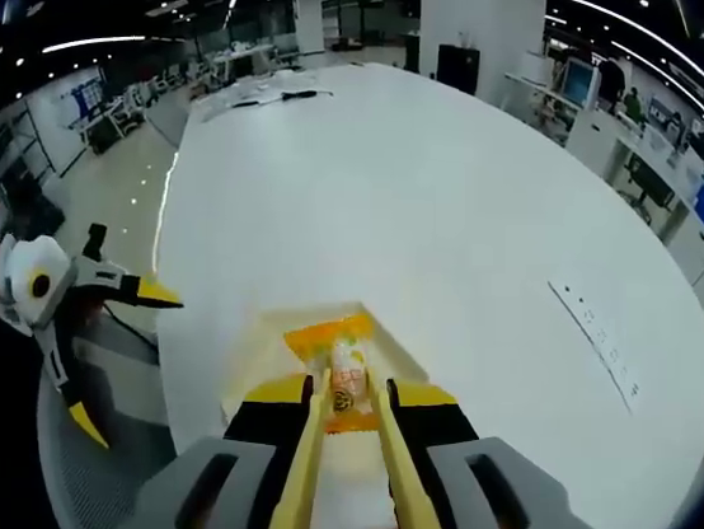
Need the camera-distance difference: the tray located at 256,357 minus the snack located at 345,380.

16.2 centimetres

Need the camera-distance difference: the spot at pixel 257,80 minus the spot at pixel 507,260.

73.9 centimetres

Need the camera-distance difference: the spot at pixel 564,347 minus the spot at pixel 435,407.

19.7 centimetres

Need the camera-distance difference: the spot at pixel 367,202 minus the spot at pixel 187,402.

20.7 centimetres

Camera distance of the spot at pixel 328,270?

37.7 centimetres

distance the snack located at 345,380 and the spot at pixel 187,402

26.8 centimetres

